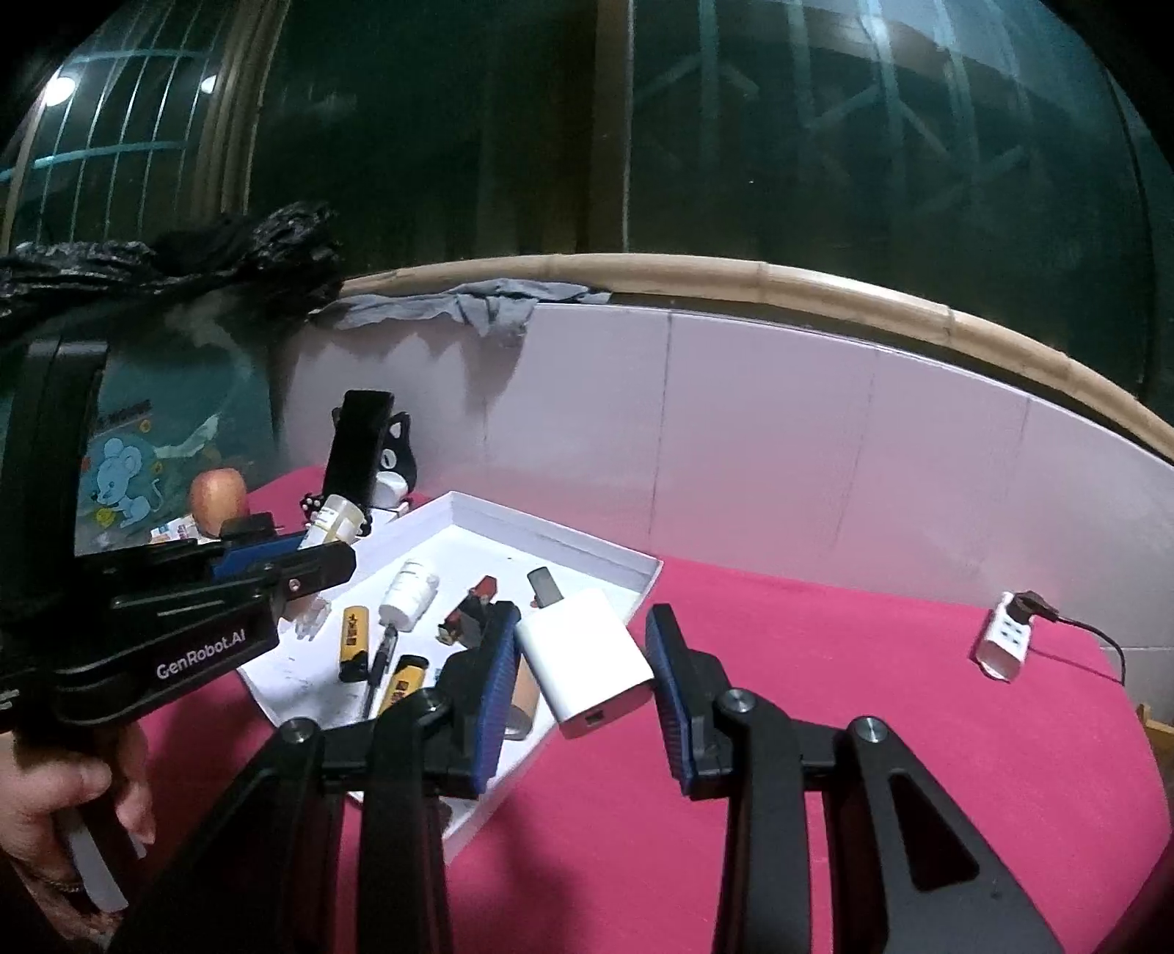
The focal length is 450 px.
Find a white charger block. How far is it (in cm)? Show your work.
Pixel: (584, 661)
Endpoints: (539, 683), (631, 638)
Size in pixels = √((631 − 539)² + (683 − 638)²) = 102 px
Real size ≈ 2.4 cm
Distance from the camera = focal length × real size / size in pixels = 450 × 2.4 / 102 = 10.6 cm
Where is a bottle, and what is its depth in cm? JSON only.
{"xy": [334, 518], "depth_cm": 18.0}
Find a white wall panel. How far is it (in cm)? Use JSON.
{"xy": [808, 441], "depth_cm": 38.5}
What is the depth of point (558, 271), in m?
0.432
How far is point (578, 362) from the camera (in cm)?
43.5
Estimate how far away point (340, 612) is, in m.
0.357
